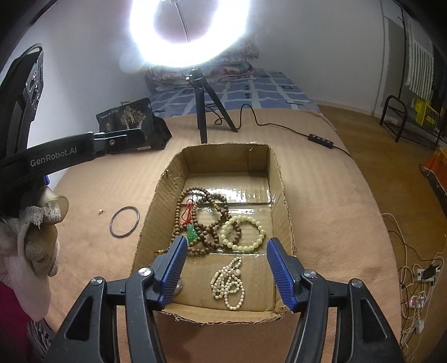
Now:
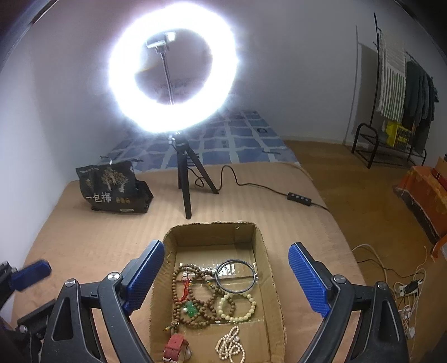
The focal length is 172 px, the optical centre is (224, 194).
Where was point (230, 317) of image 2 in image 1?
[233, 244]
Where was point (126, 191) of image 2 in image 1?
[143, 128]
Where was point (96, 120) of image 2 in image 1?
[118, 80]
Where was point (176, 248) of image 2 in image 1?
[186, 173]
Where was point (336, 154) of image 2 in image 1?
[364, 123]
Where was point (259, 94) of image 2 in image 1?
[285, 56]
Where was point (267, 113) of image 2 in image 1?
[294, 75]
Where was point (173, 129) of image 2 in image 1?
[190, 65]
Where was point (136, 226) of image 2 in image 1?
[151, 160]
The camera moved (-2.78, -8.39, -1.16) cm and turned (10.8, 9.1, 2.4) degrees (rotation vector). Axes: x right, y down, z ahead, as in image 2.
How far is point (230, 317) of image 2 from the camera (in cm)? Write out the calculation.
In image 1: (233, 244)
Lens distortion: too large to triangulate
Depth ≈ 22.3 cm
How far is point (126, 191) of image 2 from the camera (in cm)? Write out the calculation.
In image 1: (143, 128)
Lens distortion: too large to triangulate
Depth ≈ 38.9 cm
